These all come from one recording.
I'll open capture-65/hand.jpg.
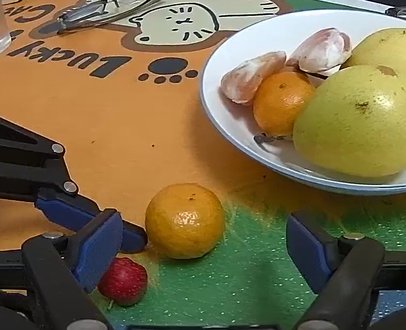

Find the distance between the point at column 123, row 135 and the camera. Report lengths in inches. 11.1 in.
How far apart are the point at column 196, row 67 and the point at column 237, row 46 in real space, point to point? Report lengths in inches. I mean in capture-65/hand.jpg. 2.5 in.
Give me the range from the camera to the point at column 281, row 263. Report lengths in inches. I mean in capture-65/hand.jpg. 7.6 in.
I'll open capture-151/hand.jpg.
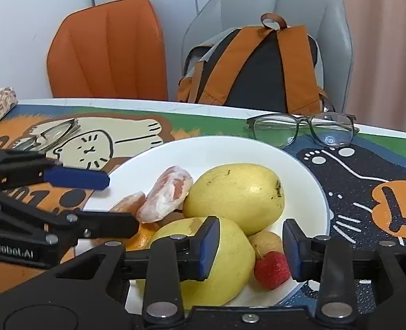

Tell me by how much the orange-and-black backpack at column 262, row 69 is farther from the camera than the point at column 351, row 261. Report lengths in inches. 21.3 in.
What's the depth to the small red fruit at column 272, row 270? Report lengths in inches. 6.9 in.
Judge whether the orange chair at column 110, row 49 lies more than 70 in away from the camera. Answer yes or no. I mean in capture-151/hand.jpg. No.
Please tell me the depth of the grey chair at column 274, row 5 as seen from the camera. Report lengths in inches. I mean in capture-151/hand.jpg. 27.6 in.
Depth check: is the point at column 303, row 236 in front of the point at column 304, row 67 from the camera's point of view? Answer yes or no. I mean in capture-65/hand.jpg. Yes.
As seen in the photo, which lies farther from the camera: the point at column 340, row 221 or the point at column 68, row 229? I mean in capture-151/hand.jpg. The point at column 340, row 221.
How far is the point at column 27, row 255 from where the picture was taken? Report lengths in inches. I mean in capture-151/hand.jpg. 5.1 in.
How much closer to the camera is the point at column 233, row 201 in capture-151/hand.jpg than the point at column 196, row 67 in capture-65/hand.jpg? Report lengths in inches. 5.4 in.
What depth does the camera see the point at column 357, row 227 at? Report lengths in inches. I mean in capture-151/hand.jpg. 9.1 in.
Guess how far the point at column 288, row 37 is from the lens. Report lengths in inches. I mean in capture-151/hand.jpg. 24.0 in.
